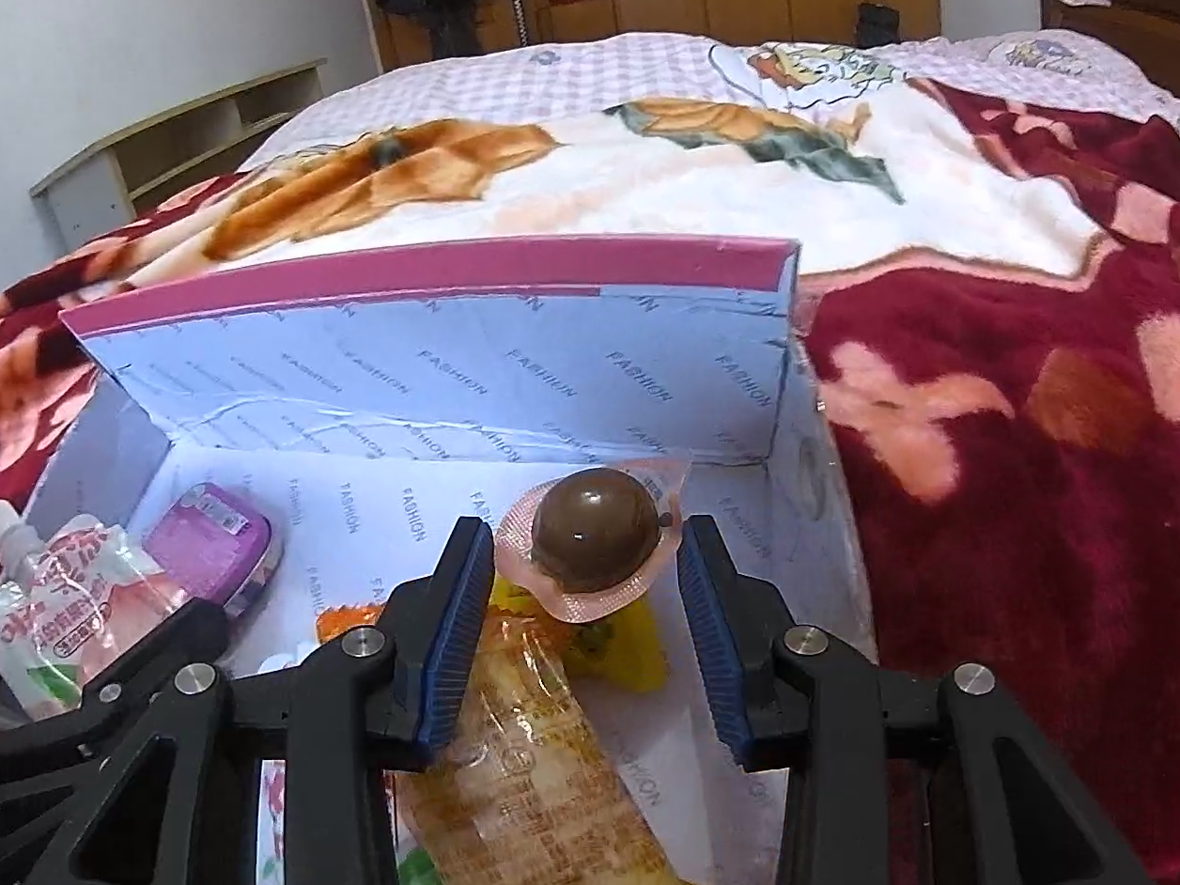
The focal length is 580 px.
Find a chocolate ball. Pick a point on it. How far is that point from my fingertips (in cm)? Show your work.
Where the fingertips would meet: pixel (595, 542), depth ≈ 12.9 cm
Chocolate ball: pixel (596, 530), depth ≈ 11.2 cm
Forward = object depth - fingertip depth = 11.2 - 12.9 = -1.7 cm
Right of the fingertips ≈ 0.0 cm
Down from the fingertips ≈ -0.7 cm
Distance = sqrt(forward^2 + right^2 + down^2) = sqrt((-1.7)^2 + 0.0^2 + (-0.7)^2) = 1.8 cm
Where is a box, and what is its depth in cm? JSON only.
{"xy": [387, 394], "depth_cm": 17.7}
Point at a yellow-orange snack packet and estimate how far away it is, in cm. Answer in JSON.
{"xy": [559, 877], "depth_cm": 7.0}
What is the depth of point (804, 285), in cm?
29.0
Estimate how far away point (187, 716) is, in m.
0.053
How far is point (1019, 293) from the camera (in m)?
0.247
